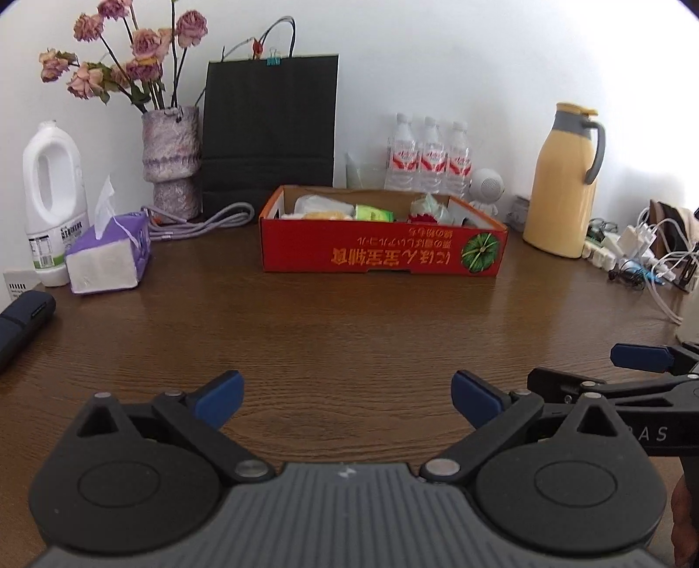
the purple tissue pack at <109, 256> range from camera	316 mm
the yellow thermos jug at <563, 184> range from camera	503 mm
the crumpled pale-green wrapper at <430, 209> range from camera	556 mm
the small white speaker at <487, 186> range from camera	639 mm
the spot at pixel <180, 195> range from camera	580 mm
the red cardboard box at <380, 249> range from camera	399 mm
